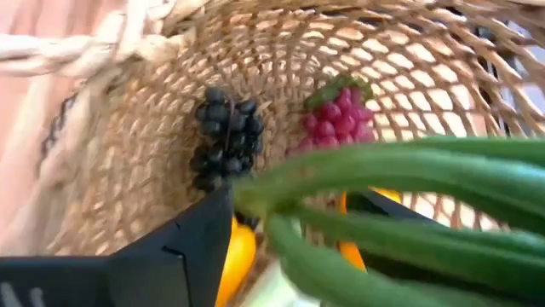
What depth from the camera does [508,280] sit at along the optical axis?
0.044 meters

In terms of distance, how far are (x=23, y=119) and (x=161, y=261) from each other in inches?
13.83

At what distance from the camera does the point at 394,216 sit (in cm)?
7.8

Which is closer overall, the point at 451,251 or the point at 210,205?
the point at 451,251

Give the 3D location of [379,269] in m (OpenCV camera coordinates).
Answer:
(0.032, 0.035, 0.083)

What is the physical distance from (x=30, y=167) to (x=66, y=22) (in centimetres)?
18.2

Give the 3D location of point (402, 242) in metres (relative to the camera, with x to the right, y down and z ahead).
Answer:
(0.034, 0.023, 0.071)

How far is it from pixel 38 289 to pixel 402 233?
7.3 centimetres

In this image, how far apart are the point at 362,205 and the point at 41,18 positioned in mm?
430

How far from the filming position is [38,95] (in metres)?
0.304

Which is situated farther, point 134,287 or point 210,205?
point 210,205

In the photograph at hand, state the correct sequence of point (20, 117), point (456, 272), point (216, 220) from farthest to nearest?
point (20, 117) > point (216, 220) > point (456, 272)

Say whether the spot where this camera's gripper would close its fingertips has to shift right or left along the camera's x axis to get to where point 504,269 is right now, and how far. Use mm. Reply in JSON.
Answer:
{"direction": "right", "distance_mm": 28}

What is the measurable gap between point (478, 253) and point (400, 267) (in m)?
0.022

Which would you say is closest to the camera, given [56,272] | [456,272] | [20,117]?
[56,272]

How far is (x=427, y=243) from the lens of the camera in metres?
0.064

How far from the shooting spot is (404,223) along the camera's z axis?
73 mm

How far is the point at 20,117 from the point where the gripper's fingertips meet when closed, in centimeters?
34.1

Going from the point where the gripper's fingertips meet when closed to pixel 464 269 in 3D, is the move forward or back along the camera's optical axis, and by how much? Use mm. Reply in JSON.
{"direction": "back", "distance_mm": 56}

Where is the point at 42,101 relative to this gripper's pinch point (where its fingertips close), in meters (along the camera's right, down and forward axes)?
(-0.264, -0.077, 0.193)

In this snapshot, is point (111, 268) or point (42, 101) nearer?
point (111, 268)

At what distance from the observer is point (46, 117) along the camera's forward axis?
298 mm

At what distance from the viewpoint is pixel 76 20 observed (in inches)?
13.23

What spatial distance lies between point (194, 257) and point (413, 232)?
0.053 m

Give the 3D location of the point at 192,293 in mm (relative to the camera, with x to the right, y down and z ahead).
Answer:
(-19, 32, 63)

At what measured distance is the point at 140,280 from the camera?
4.1cm

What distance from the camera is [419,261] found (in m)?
0.065
